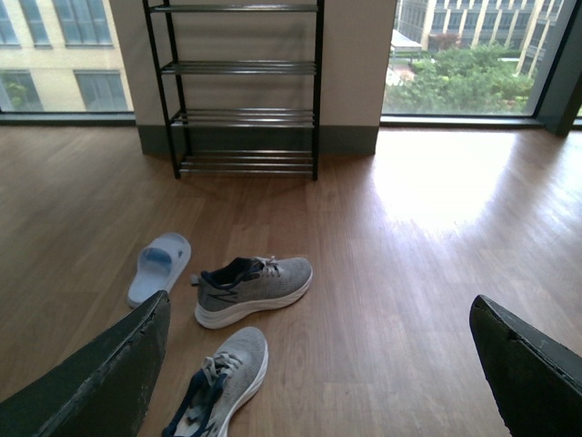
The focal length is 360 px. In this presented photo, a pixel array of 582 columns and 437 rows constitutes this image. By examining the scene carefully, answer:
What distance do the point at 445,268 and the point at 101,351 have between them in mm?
867

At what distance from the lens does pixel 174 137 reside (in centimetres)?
136.2

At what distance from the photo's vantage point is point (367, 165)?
1307mm

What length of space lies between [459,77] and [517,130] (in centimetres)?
36.3

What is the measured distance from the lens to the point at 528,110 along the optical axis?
1749 mm

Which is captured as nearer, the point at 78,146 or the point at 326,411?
the point at 326,411

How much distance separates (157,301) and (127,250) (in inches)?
35.23

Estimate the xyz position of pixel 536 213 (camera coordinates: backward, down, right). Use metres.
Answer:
(-1.039, -0.027, 0.709)

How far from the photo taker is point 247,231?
0.967m

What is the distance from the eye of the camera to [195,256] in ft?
2.895

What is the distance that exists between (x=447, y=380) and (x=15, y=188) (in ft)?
4.427

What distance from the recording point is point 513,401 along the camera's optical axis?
82 millimetres

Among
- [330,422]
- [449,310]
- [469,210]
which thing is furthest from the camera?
[469,210]

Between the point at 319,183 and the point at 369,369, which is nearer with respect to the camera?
the point at 369,369

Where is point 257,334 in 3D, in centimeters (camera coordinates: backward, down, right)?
(-62.9, 19.4, -5.8)

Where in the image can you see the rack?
(241, 91)

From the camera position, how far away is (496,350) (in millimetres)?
87

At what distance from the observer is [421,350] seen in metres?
0.660
